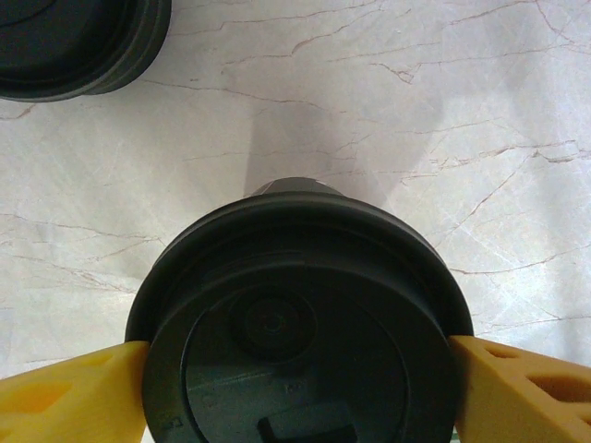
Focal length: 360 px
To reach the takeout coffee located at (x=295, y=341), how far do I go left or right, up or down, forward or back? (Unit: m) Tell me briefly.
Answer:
The fingertips need to go 0.000 metres left, 0.013 metres up and 0.007 metres back.
